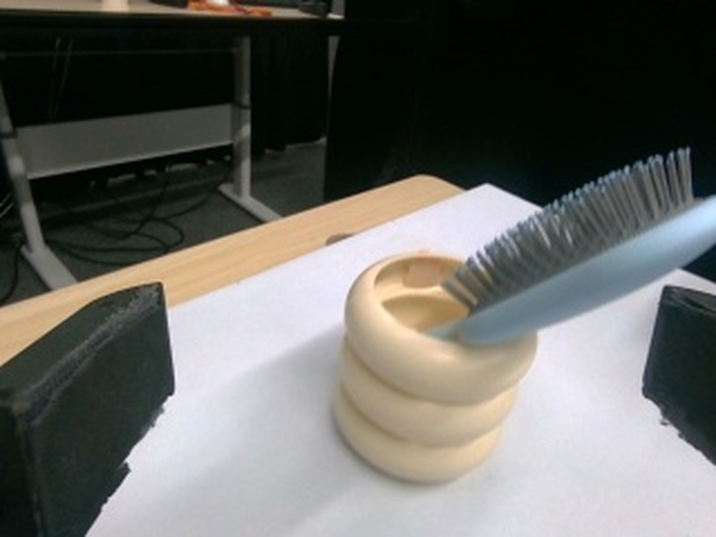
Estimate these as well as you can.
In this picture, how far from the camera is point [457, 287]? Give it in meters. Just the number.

0.22

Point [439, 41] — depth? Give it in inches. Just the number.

52

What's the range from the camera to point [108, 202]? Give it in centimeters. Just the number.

178

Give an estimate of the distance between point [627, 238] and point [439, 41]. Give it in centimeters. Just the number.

131

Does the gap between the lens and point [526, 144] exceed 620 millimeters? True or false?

True.

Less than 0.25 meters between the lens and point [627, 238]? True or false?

True.

